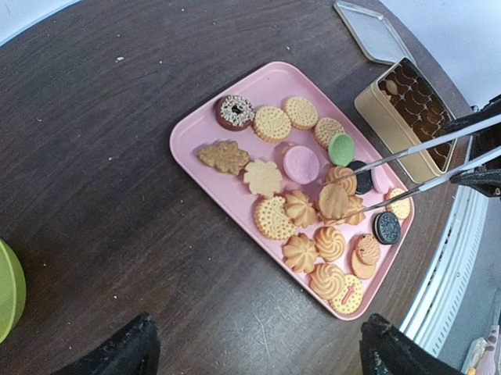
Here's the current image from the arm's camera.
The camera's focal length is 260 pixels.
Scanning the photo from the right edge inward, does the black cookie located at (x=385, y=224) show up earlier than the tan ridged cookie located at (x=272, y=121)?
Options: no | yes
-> yes
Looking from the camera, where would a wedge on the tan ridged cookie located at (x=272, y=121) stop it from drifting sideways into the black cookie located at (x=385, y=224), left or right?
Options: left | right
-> right
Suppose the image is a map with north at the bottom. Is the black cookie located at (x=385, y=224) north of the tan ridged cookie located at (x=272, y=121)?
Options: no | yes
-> yes
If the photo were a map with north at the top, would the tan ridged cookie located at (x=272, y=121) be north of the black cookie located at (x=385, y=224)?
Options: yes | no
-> yes
